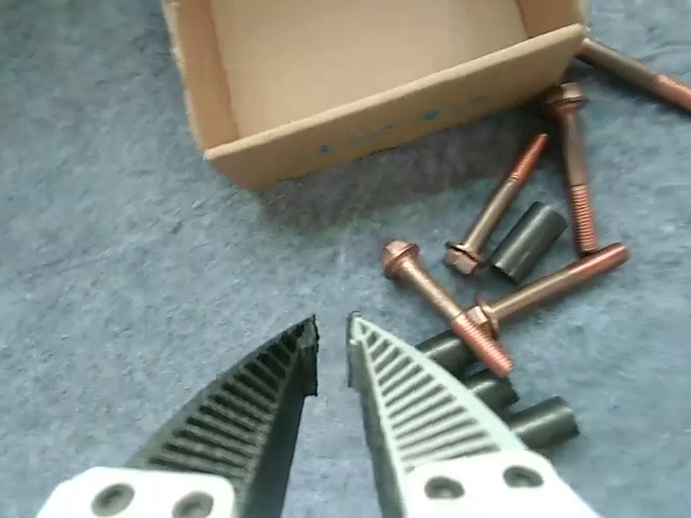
From the camera's viewpoint, the farther of the spot at pixel column 100, row 131 and the spot at pixel column 323, row 360 is the spot at pixel column 100, row 131.
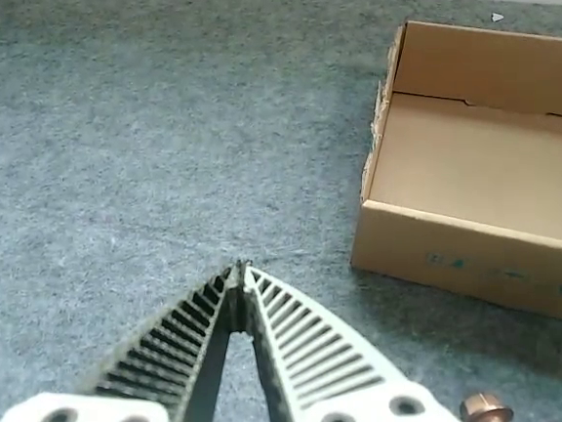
From the camera's viewpoint, the farther of the spot at pixel column 62, row 192 and the spot at pixel column 36, row 327 is the spot at pixel column 62, row 192.
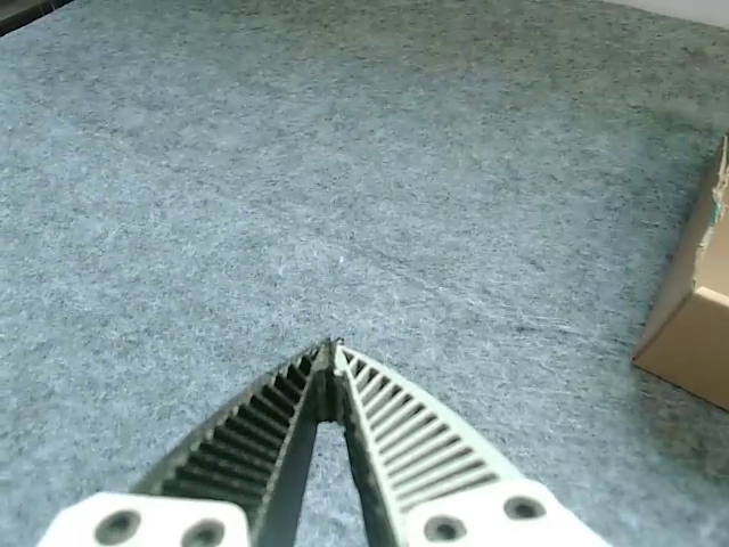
From the camera's viewpoint, the farther of the spot at pixel column 695, row 185 and the spot at pixel column 328, row 304 is the spot at pixel column 695, row 185.
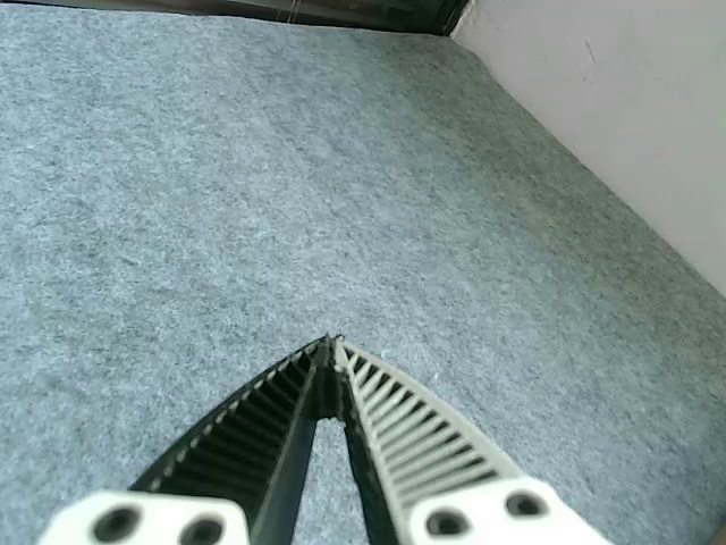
From the camera's viewpoint, the farther of the spot at pixel column 131, row 330 and the spot at pixel column 95, row 25 is the spot at pixel column 95, row 25.
